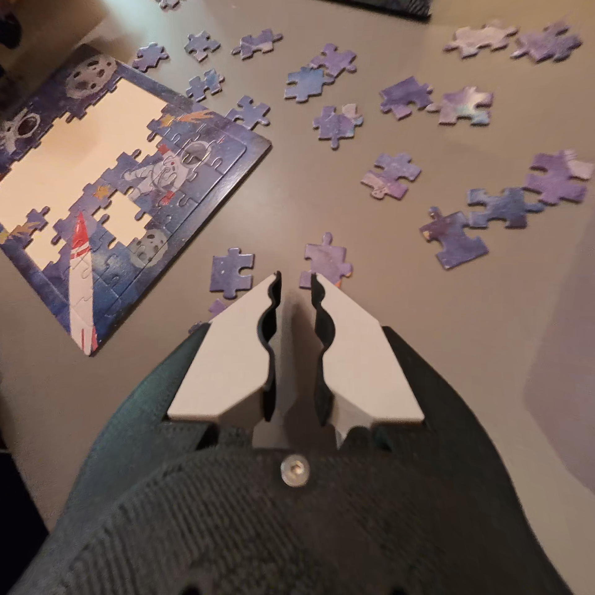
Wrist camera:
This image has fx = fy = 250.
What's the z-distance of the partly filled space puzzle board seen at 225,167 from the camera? roughly 20.6 cm
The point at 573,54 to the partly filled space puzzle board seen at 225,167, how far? roughly 26.1 cm
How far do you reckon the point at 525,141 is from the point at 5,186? roughly 45.5 cm
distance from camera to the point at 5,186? roughly 25.3 cm
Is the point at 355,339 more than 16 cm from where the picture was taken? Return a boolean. false
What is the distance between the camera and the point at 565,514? roughly 11.5 cm
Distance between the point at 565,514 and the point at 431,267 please roughly 13.2 cm
